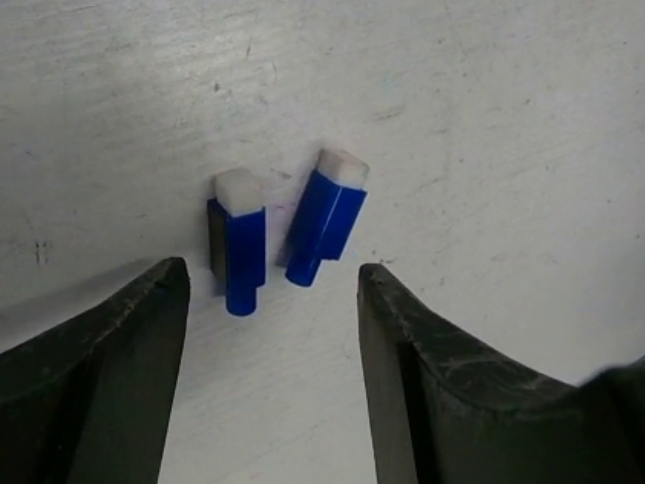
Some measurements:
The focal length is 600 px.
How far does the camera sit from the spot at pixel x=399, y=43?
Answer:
0.169 m.
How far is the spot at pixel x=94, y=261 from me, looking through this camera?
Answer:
0.149 m.
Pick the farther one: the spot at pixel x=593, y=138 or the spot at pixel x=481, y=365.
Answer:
The spot at pixel x=593, y=138.
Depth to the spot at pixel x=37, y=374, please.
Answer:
0.079 m.
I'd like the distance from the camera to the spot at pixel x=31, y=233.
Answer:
0.136 m.
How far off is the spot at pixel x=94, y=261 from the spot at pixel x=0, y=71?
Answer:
0.051 m.
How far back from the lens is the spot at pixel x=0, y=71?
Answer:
0.117 m.
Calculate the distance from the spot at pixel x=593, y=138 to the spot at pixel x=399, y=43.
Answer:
0.114 m.
